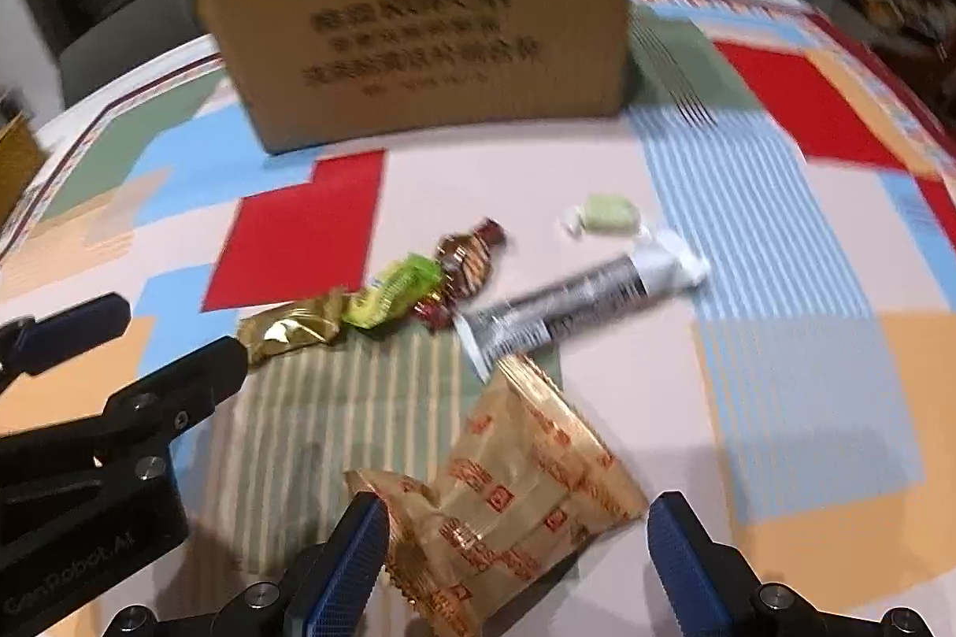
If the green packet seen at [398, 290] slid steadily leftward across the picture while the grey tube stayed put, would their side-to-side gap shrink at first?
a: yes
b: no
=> b: no
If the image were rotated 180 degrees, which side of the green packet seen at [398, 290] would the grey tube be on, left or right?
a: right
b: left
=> b: left
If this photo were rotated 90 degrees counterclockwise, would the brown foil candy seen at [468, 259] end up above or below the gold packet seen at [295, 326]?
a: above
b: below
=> a: above
